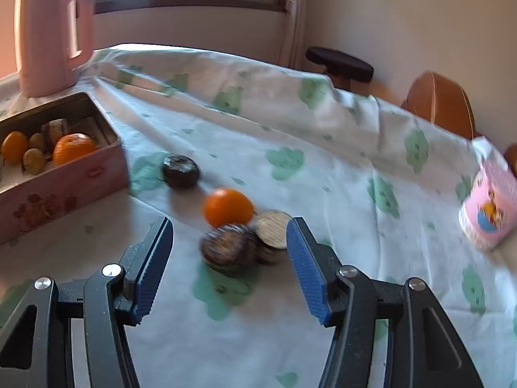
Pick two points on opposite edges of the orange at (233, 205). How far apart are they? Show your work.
Actual size ≈ 3.9 cm
Opposite edges: (202, 209), (253, 204)
Size in pixels = √((253 - 202)² + (209 - 204)²) = 51 px
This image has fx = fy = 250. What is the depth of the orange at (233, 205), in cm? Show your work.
Depth = focal length · actual size / size in pixels = 250 · 3.9 / 51 = 19.1 cm
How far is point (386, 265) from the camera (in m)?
0.166
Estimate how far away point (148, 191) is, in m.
0.218
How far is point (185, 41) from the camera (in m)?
1.416
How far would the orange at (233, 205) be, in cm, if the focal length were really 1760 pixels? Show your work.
Depth = focal length · actual size / size in pixels = 1760 · 3.9 / 51 = 134.6 cm
